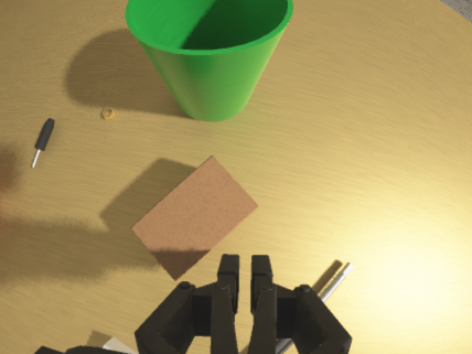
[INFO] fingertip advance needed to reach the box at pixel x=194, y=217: 11 mm
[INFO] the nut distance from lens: 198 mm
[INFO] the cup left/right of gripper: left
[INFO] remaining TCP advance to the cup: 51 mm
